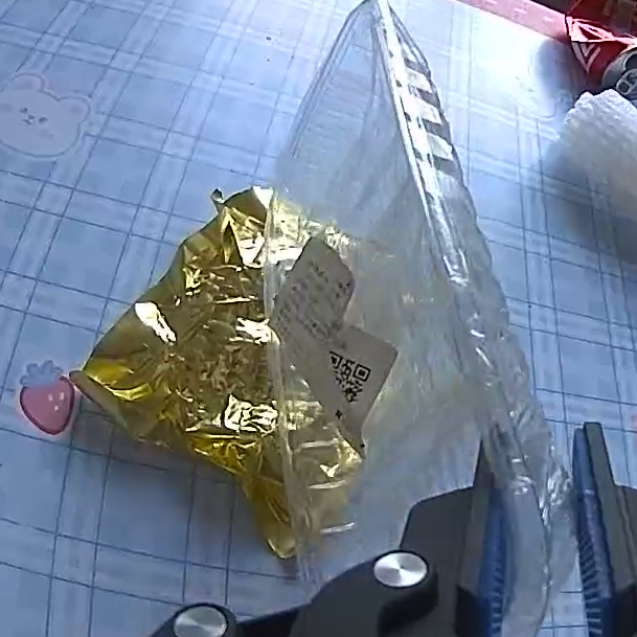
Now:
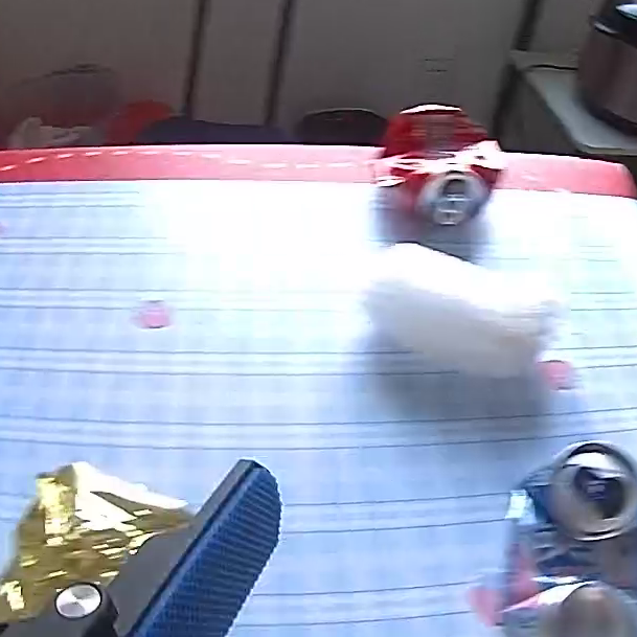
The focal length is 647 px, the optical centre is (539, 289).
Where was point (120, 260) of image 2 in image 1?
[308, 18]
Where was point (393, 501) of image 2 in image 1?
[576, 314]
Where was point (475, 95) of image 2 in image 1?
hidden
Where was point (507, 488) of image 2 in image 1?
out of view
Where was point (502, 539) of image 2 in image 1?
out of view
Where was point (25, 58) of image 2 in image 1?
out of view
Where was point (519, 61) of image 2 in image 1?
out of view
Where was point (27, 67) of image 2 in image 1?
out of view
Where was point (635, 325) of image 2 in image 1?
out of view
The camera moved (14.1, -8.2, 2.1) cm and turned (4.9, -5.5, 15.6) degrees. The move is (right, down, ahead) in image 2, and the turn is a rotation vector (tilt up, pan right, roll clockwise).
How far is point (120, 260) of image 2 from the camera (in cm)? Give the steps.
In image 1: (308, 18)
Lens distortion: too large to triangulate
Estimated depth ≈ 38.1 cm
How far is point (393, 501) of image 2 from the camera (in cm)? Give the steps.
In image 1: (576, 314)
Lens distortion: too large to triangulate
Estimated depth ≈ 33.1 cm
